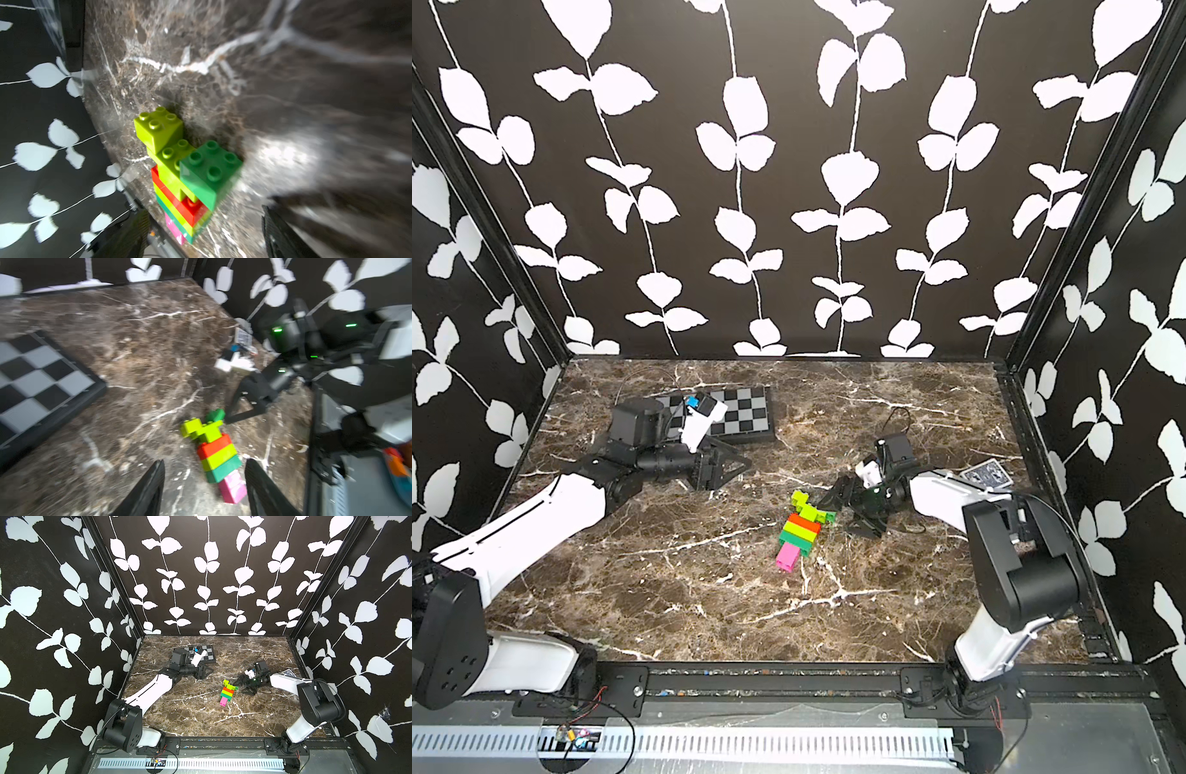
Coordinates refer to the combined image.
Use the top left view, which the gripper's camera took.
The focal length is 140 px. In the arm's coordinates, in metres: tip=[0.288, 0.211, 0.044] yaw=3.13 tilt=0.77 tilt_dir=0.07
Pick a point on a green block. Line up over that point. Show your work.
Green block: at (189, 170)
Where the gripper would land: (234, 184)
Error right in the picture ~ -0.014 m
Error up in the picture ~ 0.027 m
Picture right, in the arm's axes = (cos(yaw), sin(yaw)) = (cos(3.13), sin(3.13)) = (-1.000, 0.012)
Picture up, in the arm's axes = (-sin(yaw), cos(yaw)) = (-0.012, -1.000)
Move = error right * picture right + error up * picture up = -0.014 * (-1.000, 0.012) + 0.027 * (-0.012, -1.000) = (0.014, -0.027) m
New position = tip + move = (0.288, 0.211) + (0.014, -0.027) = (0.302, 0.184) m
Length of the move = sqrt(0.014**2 + (-0.027)**2) = 0.030 m
Lined up before the move (within 0.02 m)? 0.030 >= 0.02, so no
